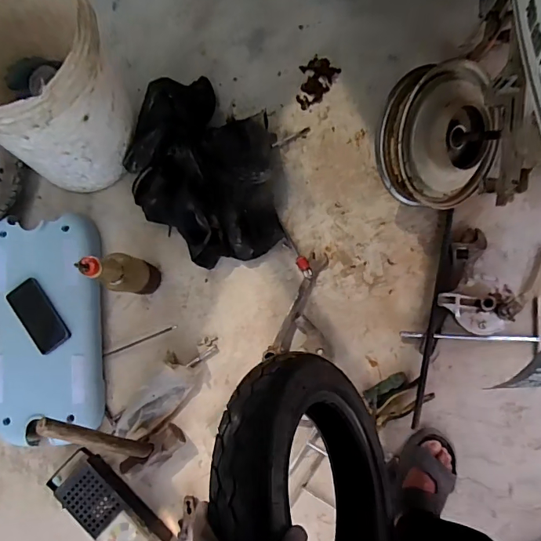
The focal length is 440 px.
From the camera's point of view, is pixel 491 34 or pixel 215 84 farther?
pixel 215 84

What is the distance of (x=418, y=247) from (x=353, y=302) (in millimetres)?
184

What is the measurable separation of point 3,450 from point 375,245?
38.06 inches

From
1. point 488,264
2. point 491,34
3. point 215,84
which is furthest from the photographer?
point 215,84

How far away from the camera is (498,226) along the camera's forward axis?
991 mm

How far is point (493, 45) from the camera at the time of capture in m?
0.87

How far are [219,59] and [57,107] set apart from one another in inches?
18.91

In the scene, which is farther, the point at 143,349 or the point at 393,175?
the point at 143,349

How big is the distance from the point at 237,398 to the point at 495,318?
618 mm

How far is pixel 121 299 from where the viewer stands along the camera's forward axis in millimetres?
1005

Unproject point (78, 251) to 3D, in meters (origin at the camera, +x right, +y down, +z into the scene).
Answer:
(-0.430, -0.040, 0.981)

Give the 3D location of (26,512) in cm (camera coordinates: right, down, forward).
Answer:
(-55.6, 55.0, 93.5)

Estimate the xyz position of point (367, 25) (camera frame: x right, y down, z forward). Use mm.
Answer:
(223, -562, 1092)

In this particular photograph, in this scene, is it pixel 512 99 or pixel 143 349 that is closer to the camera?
pixel 512 99

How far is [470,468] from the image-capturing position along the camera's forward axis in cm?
88.1

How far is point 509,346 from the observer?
91.0 cm

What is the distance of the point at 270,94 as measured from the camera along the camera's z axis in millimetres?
1065

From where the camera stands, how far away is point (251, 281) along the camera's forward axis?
0.99 meters

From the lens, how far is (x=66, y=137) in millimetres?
835

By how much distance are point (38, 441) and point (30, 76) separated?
2.627ft

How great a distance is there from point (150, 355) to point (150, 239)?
0.27 meters

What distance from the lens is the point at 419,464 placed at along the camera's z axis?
0.85 m

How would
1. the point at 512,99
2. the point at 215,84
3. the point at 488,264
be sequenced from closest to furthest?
1. the point at 512,99
2. the point at 488,264
3. the point at 215,84
